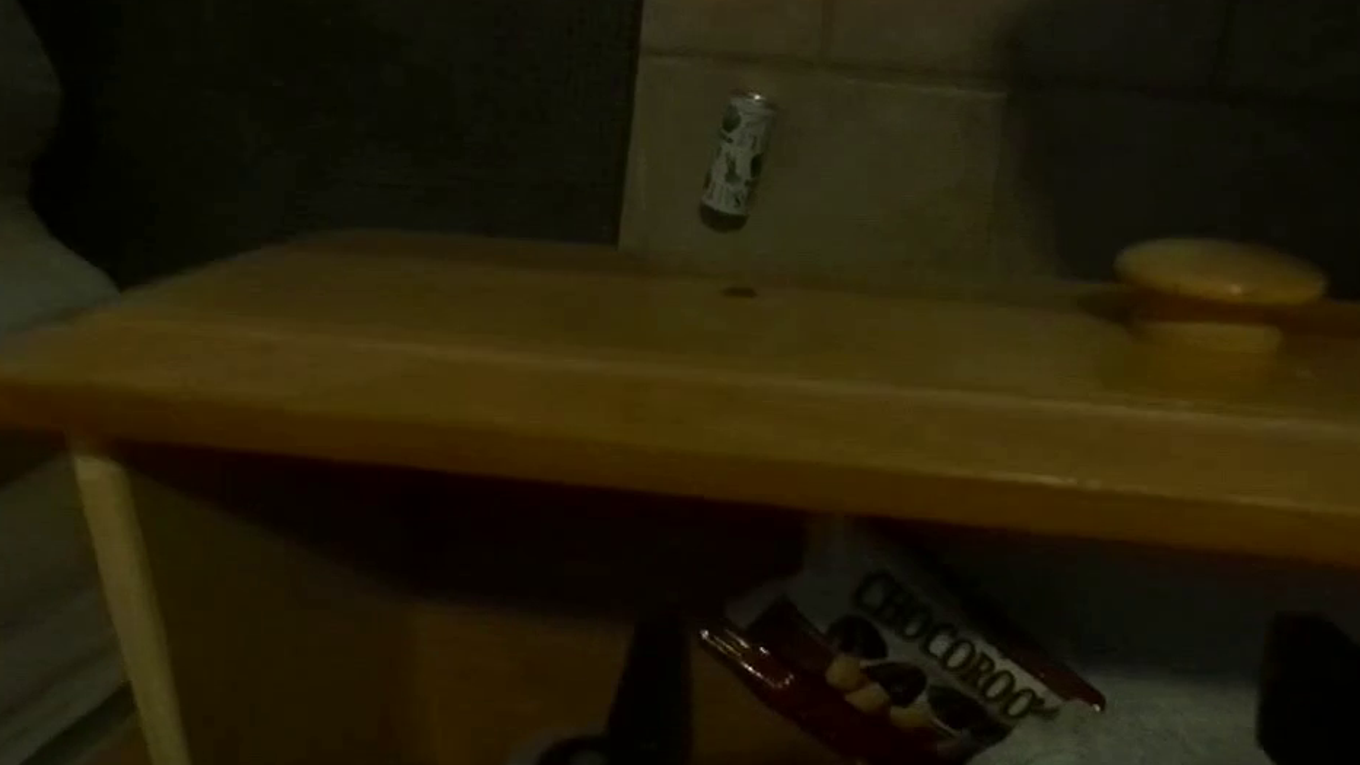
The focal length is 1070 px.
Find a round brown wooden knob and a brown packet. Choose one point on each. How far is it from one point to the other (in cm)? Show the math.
Round brown wooden knob: pixel (1212, 284), depth ≈ 22.9 cm
Brown packet: pixel (886, 663), depth ≈ 34.1 cm
Gap across the image ≈ 11.3 cm
Depth gap = 34.1 - 22.9 = 11.2 cm
Straight-line distance = sqrt(gap across the image^2 + depth gap^2) = sqrt(11.3^2 + 11.2^2) = 15.9 cm
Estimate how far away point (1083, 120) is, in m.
0.853
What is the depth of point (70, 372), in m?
0.213
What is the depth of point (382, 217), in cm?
94.8
